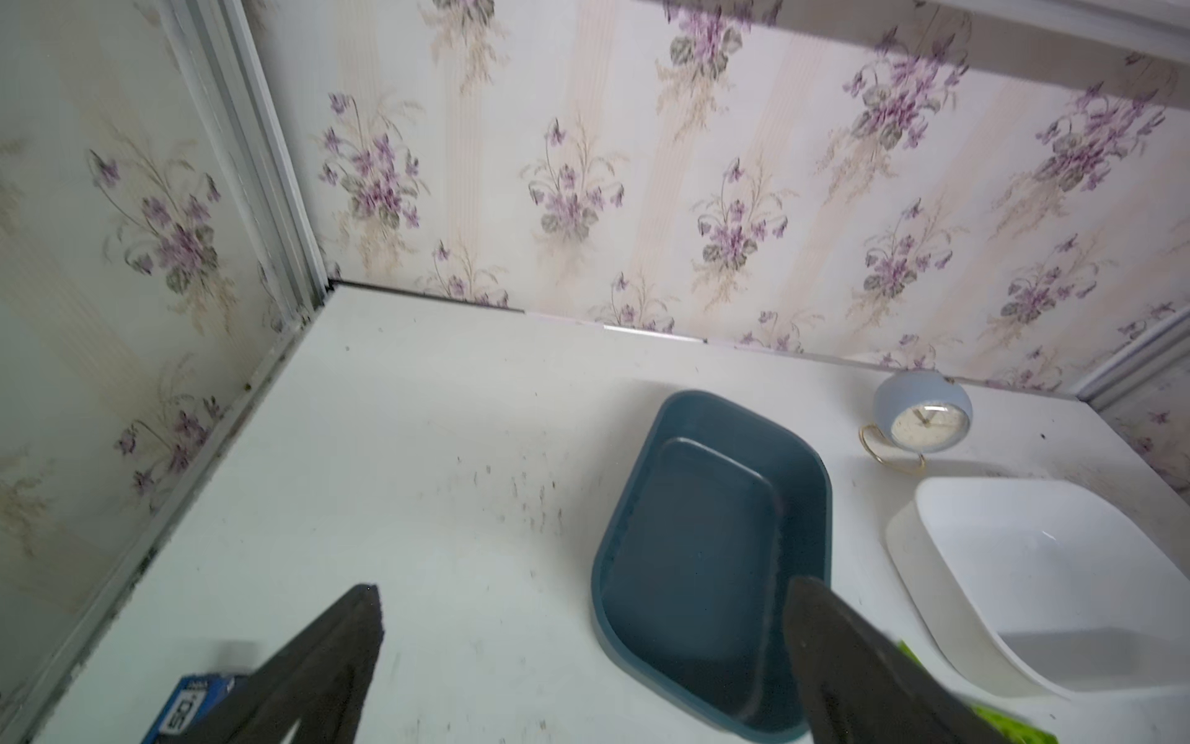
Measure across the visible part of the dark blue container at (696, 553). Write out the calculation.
Physical size ≈ 24.4 cm
Opposite edges: (691, 709), (736, 404)
Size in pixels = sqrt((736 - 691)^2 + (709 - 404)^2) = 308 px
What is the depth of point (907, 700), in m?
0.06
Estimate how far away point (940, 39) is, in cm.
40.9
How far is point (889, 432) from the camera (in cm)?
47.1
